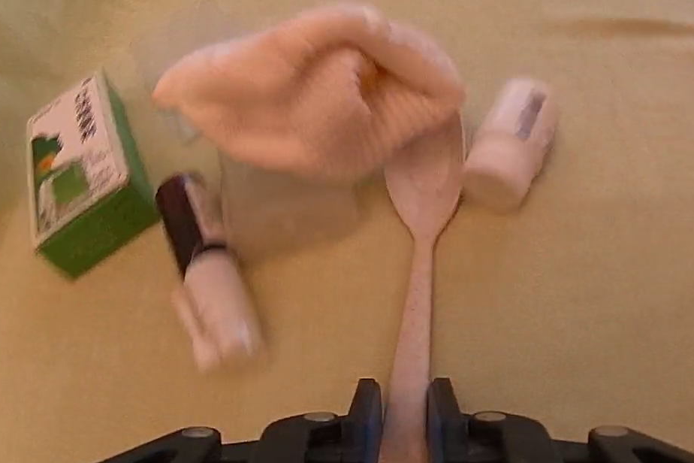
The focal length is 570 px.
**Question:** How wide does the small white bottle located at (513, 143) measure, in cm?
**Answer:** Around 2.5 cm, I'd say.

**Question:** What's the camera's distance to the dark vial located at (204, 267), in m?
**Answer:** Close to 0.187 m.

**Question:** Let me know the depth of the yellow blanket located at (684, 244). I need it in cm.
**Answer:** That's 17.4 cm.

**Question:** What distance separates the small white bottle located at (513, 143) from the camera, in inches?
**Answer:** The small white bottle located at (513, 143) sits about 7.3 in away.

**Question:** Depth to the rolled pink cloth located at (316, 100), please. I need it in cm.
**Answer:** Somewhere near 16.9 cm.

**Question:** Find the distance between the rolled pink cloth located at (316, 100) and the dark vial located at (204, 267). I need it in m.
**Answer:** Estimated: 0.069 m.

